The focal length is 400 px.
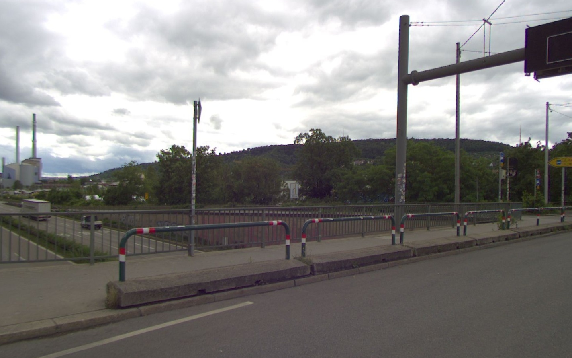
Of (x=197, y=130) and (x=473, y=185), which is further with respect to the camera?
(x=473, y=185)

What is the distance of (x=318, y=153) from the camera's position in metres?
60.7

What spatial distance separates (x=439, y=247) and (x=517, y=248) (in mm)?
2817

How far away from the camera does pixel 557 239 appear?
1357cm

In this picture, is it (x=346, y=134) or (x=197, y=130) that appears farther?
(x=346, y=134)

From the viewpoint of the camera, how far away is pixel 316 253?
8163 millimetres

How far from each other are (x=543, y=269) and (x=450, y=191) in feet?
129

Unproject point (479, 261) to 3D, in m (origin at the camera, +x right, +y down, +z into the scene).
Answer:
(4.37, 1.80, 9.21)

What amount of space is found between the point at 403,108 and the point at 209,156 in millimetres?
63367

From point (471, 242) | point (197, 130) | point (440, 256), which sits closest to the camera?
point (197, 130)

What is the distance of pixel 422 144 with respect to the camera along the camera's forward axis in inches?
2007

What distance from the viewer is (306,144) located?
58.5 m

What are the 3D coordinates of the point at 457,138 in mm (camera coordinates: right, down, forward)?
(12146, -2713, 29017)

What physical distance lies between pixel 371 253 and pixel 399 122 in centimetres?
805

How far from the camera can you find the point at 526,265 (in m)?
8.71

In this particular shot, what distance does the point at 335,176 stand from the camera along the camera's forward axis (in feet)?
206

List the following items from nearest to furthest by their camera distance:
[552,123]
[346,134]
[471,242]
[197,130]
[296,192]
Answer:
[197,130], [471,242], [552,123], [296,192], [346,134]

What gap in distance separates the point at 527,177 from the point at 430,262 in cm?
4395

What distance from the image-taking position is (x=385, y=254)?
853cm

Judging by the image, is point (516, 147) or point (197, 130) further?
point (516, 147)

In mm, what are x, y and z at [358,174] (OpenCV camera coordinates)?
(9205, -506, 51064)

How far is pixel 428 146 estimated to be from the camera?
49.4 metres

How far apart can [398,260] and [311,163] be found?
5076 cm
